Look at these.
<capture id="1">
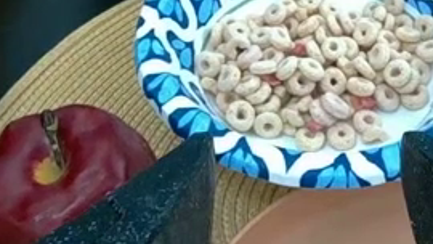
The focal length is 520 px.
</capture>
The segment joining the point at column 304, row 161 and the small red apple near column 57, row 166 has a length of 0.091 metres.
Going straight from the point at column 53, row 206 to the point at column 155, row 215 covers 0.108 metres.
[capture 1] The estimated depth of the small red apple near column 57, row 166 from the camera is 0.179 metres.
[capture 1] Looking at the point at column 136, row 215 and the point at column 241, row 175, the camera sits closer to the point at column 136, row 215.
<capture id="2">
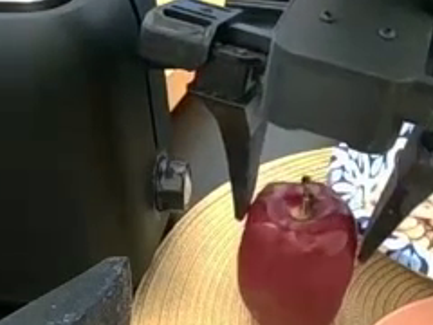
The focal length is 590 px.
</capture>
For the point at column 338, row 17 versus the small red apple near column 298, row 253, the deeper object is the small red apple near column 298, row 253.
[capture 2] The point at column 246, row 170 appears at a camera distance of 0.286 metres.
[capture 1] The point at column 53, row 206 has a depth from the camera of 0.169 metres.
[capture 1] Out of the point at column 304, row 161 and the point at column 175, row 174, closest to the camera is the point at column 175, row 174.
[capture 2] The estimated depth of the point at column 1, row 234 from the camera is 0.294 metres.
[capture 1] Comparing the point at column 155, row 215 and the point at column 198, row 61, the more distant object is the point at column 198, row 61.
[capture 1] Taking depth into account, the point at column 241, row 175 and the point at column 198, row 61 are 0.064 metres apart.
